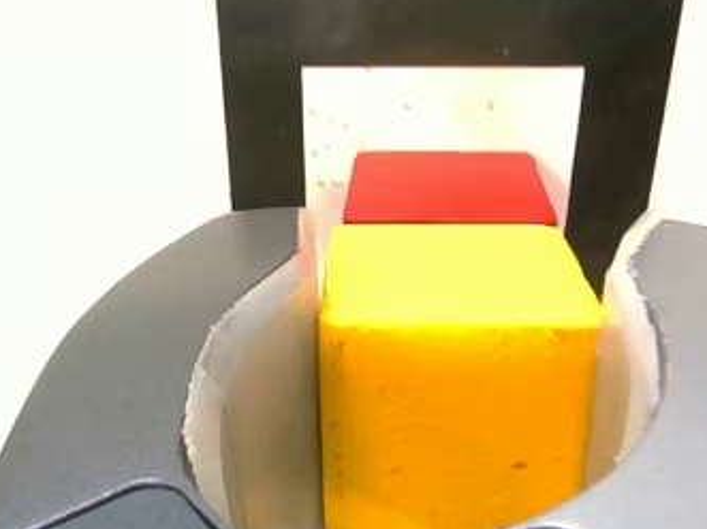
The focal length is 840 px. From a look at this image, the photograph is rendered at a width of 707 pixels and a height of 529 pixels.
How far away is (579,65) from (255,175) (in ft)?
0.253

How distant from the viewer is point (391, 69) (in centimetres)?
18.6

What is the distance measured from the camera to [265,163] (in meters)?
0.197

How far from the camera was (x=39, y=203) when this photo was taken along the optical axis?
0.671 ft

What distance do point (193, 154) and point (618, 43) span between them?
0.321 feet

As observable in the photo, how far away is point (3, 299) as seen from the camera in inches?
8.56

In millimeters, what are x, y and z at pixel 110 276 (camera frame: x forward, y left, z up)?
(212, 63, -3)

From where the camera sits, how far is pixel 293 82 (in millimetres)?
188

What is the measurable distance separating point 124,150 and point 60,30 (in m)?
0.030

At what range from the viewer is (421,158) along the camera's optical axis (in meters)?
0.185

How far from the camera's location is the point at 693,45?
181 mm

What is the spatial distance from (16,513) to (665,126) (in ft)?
0.534

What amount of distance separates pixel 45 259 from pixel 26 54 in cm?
5.2

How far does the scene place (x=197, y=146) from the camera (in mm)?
196

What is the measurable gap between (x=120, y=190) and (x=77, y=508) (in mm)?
141

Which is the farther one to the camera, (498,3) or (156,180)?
(156,180)

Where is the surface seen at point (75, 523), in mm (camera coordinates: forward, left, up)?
(69, 24, -22)

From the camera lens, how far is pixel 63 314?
0.218 m

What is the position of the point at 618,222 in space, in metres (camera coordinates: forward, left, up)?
(0.200, -0.062, 0.010)
